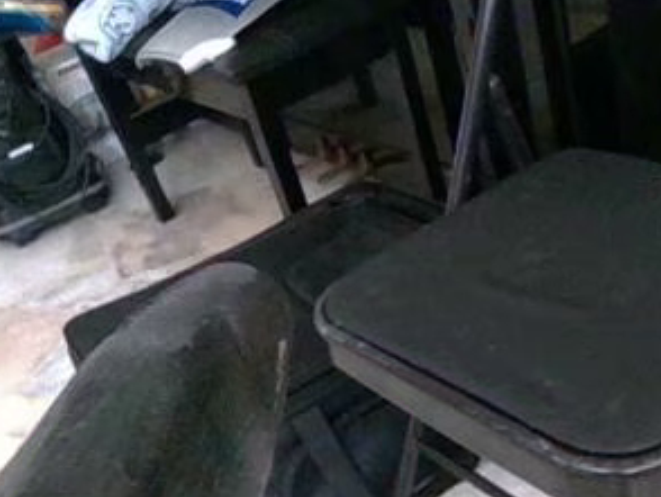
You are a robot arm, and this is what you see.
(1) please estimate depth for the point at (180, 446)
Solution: 7.2 cm
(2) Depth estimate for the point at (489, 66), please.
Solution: 86.6 cm
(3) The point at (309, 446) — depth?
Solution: 99.9 cm
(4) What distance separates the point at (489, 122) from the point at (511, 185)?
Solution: 8.9 cm
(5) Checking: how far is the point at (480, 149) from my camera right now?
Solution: 93.6 cm
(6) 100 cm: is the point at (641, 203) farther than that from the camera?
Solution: No
